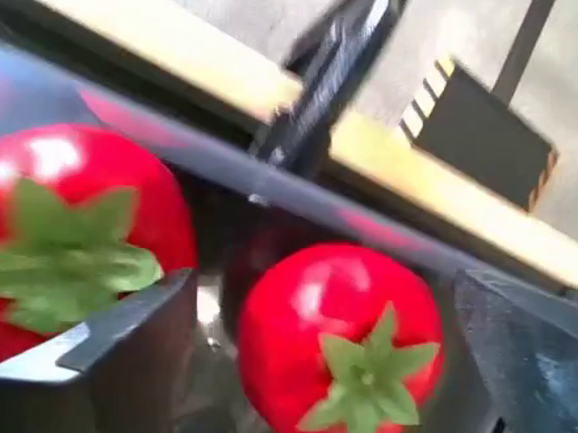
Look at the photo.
Input: Can you estimate how far the point at (187, 324) is from the point at (507, 221) in centimeters? Roughly is fine. Digits only.
Output: 17
Input: I want to know how far the point at (422, 42) is from the camera. (Unit: centimeters) Roughly is fine. Digits only.
Output: 112
Input: Distance of the point at (507, 221) from the lens in centimeters? Roughly is fine. Digits only.
Output: 21
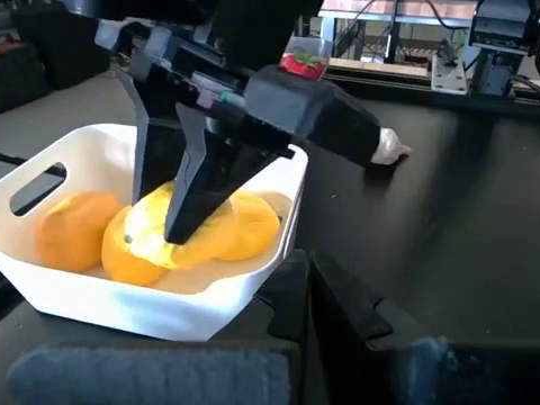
Input: Can you estimate how far the point at (63, 98) is from the point at (511, 167) in centimeters? Roughly is fine. Digits only.
Output: 320
Input: I want to know how far the point at (377, 219) is from the camera. (Unit: centimeters) Roughly is fine. Digits only.
Output: 33
Input: Distance of the point at (144, 123) from the lens in centimeters? Roughly is fine. Digits only.
Output: 20
